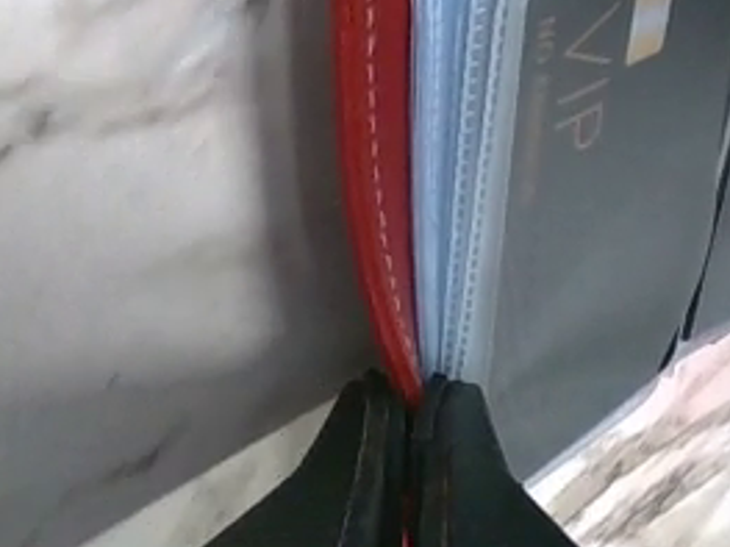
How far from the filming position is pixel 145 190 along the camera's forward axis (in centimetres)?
12.0

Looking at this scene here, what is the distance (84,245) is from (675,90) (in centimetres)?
8.4

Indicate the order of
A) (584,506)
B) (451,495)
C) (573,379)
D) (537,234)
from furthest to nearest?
(584,506) → (573,379) → (537,234) → (451,495)

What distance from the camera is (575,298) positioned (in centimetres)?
15.8

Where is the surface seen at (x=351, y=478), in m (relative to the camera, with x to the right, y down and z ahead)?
(-0.001, 0.020, 0.104)

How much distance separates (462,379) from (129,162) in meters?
0.05

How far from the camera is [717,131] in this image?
0.17 m

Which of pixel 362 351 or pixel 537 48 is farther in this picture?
pixel 362 351

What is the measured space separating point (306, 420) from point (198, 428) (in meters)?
0.02

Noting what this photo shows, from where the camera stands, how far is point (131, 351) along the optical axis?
130mm

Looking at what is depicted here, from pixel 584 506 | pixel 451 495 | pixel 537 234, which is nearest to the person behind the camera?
pixel 451 495

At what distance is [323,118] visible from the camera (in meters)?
0.13

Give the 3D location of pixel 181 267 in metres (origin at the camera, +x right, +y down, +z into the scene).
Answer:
(-0.021, -0.001, 0.128)

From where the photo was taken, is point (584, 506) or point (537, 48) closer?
point (537, 48)

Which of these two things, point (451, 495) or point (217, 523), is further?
point (217, 523)

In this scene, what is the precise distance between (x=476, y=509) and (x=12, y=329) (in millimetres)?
54

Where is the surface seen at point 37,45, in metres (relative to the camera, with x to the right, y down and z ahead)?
(-0.030, -0.021, 0.104)

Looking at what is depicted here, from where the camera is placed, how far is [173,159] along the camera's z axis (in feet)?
0.39

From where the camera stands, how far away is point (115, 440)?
135mm

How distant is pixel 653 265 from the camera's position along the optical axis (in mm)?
170

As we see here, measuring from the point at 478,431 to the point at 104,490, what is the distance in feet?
0.16

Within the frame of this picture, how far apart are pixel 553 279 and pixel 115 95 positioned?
0.219ft

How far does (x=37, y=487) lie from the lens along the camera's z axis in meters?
0.13
